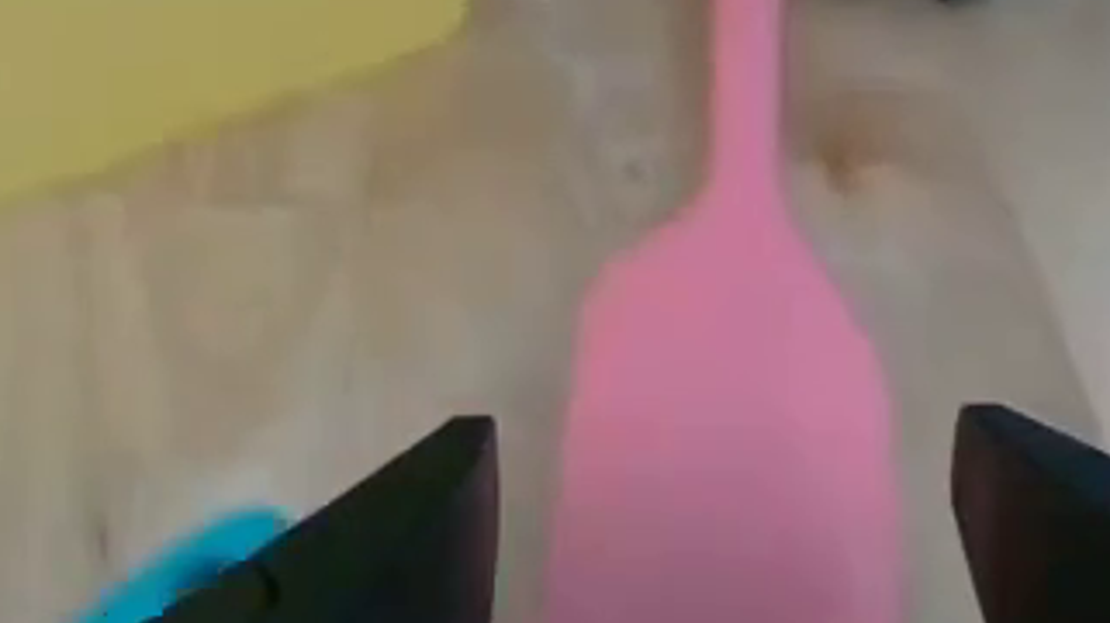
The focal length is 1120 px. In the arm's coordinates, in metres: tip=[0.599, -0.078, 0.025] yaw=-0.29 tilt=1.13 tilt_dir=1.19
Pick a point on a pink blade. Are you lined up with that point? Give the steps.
Pink blade: pixel (717, 489)
Going straight down, the gripper lands at: (686, 520)
Gap right in the image ≈ 0.003 m
Gap up in the image ≈ 0.004 m
Image right, in the arm's axes = (cos(yaw), sin(yaw)) = (cos(-0.29), sin(-0.29)) = (0.958, -0.286)
Image up, in the arm's axes = (-sin(yaw), cos(yaw)) = (0.286, 0.958)
Move = gap right · image right + gap up · image up = 0.003 · (0.958, -0.286) + 0.004 · (0.286, 0.958) = (0.004, 0.003) m
Goal = tip + move = (0.599, -0.078) + (0.004, 0.003) = (0.603, -0.075) m
Length of the move = √(0.004² + 0.003²) = 0.005 m
Lined up (within 0.02 m)? 0.005 < 0.02, so yes
